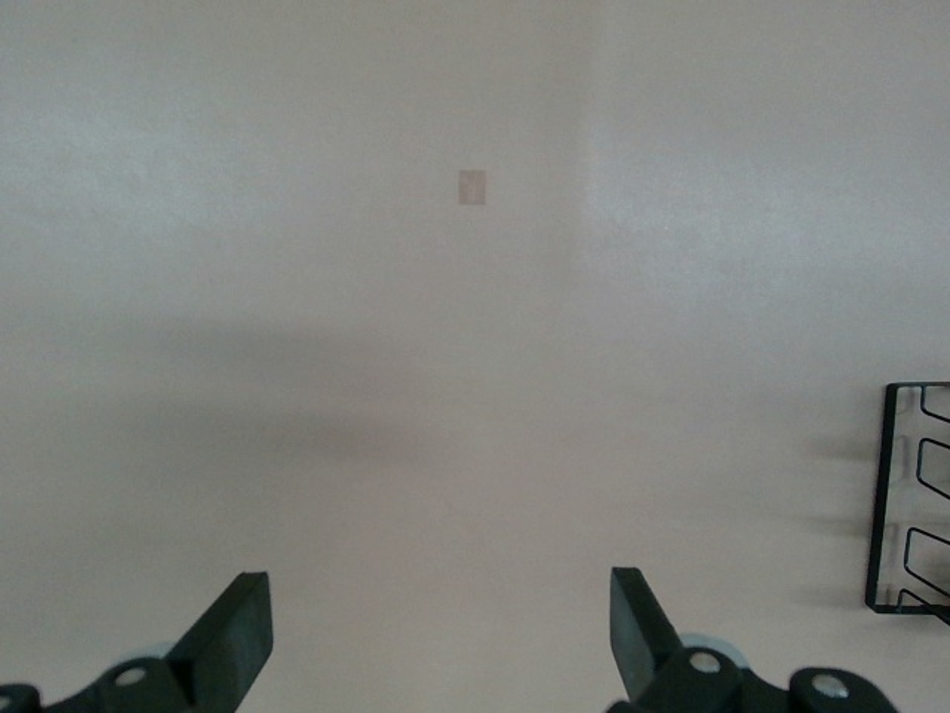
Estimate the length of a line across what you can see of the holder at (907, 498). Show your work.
Actual size ≈ 23.1 cm
Edges: (907, 383), (907, 614)
Size in pixels = 614 − 383 = 231 px
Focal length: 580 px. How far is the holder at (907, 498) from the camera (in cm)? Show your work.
Distance = focal length × actual size / size in pixels = 580 × 23.1 / 231 = 58.0 cm
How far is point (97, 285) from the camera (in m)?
0.525
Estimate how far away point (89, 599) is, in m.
0.572
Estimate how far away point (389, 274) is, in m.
0.521
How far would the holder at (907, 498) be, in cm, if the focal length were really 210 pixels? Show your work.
Distance = focal length × actual size / size in pixels = 210 × 23.1 / 231 = 21.0 cm
